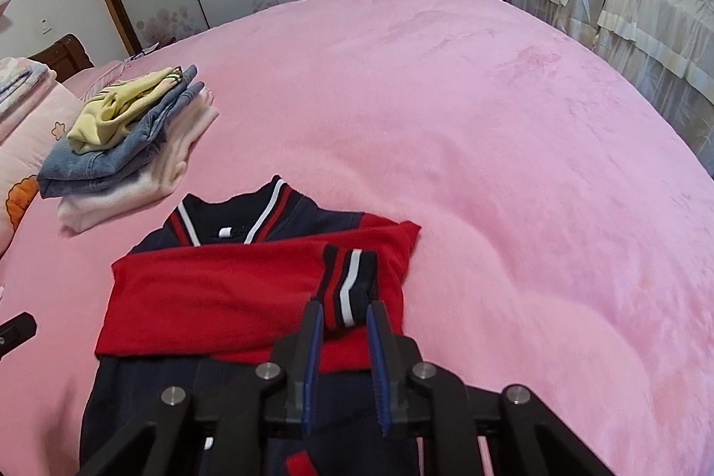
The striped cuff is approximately four centimetres in width.
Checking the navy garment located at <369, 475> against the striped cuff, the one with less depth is the navy garment.
